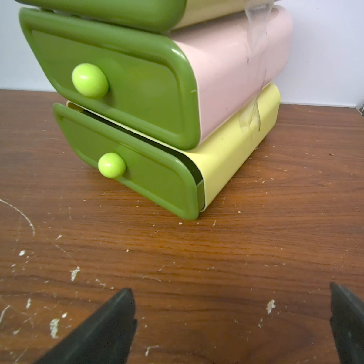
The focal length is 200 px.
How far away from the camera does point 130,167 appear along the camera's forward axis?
0.23 m

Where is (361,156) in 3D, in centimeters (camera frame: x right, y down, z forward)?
(28.9, -3.9, 27.7)

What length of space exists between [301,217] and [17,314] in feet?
0.88

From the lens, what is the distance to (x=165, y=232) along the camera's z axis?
0.22 meters

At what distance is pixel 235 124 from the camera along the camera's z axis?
0.22m

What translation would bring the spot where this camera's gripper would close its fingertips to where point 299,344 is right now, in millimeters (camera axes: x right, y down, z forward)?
(66, 63, 44)

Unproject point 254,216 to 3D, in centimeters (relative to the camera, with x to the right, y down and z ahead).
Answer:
(8.3, 3.7, 22.1)

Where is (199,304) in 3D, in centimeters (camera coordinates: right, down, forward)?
(1.6, 9.3, 16.7)

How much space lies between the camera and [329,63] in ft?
1.18

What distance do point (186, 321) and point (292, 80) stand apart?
0.44m

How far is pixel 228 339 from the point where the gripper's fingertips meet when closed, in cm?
8.1

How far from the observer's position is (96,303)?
0.18 m

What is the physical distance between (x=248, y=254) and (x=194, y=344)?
8.3 cm

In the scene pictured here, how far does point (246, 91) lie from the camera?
0.20 m

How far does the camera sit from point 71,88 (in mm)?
223

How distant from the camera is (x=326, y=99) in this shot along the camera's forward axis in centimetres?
40.1

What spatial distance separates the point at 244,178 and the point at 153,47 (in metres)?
0.18

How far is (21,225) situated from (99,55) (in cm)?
18.5

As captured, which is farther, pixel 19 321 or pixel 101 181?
pixel 101 181

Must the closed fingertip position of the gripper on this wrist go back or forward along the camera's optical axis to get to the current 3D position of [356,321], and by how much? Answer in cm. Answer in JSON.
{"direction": "back", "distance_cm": 3.0}

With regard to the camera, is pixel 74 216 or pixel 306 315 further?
pixel 74 216

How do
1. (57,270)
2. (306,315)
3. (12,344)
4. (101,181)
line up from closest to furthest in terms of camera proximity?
(306,315), (12,344), (57,270), (101,181)

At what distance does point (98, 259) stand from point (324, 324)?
0.663 ft

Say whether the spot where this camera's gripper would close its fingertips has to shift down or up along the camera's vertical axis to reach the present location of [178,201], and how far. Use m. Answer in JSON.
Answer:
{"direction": "up", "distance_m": 0.033}

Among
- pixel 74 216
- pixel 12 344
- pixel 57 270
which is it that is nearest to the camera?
pixel 12 344

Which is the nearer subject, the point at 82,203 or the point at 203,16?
the point at 203,16

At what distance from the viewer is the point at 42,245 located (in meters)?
0.23
